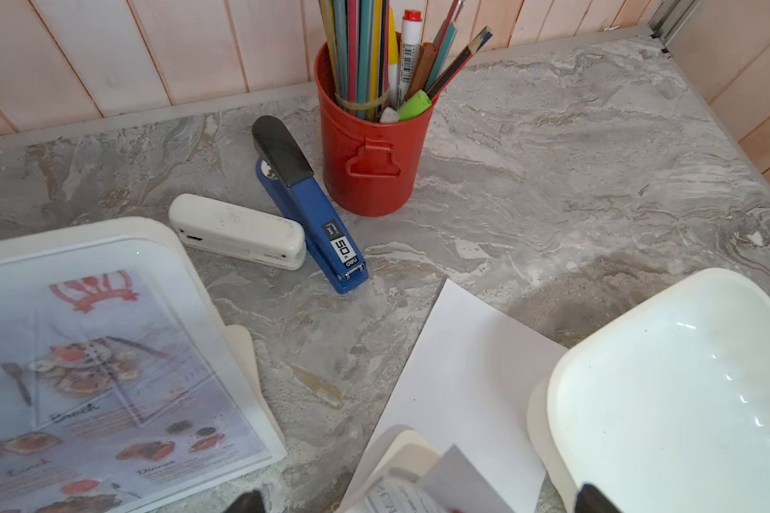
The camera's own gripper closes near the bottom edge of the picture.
L/R of the white stapler at <237, 232> w.r.t. gripper = left
the blank white sheet at <463, 385> camera depth = 33.0 cm
the blue stapler at <309, 208> depth along approach from the gripper tips = 24.4 cm
